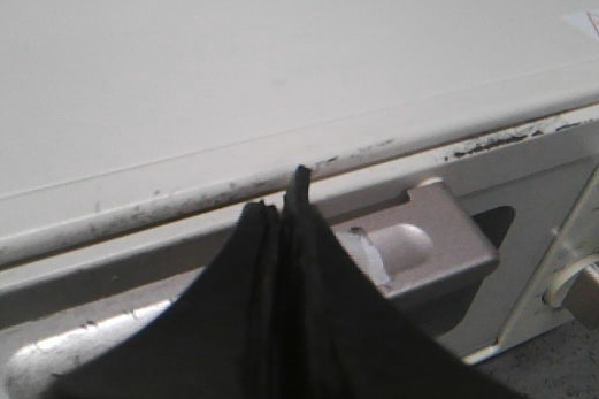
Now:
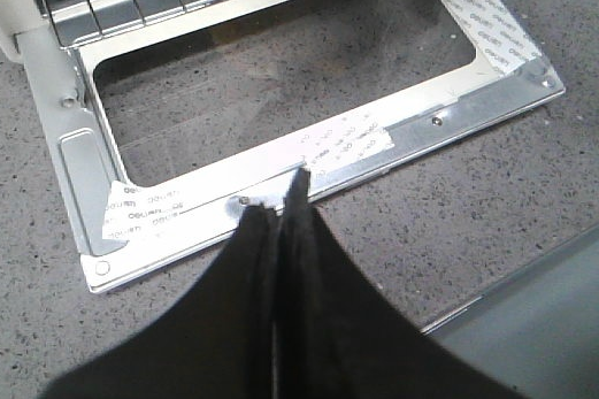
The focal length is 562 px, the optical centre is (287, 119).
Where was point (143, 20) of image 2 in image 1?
out of view
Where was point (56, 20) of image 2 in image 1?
out of view
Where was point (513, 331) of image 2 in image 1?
out of view
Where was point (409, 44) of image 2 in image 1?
out of view
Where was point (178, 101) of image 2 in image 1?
out of view
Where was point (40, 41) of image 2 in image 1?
out of view
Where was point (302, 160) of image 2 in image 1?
out of view
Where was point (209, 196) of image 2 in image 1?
out of view
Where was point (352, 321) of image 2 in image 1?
on the gripper
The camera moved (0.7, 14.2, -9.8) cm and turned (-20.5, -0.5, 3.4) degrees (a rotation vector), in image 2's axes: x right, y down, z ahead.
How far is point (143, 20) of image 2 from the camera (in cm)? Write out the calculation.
In image 1: out of view, so can't triangulate
Estimated depth ≈ 34.5 cm
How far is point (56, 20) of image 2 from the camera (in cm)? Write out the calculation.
In image 1: out of view, so can't triangulate
Estimated depth ≈ 34.2 cm
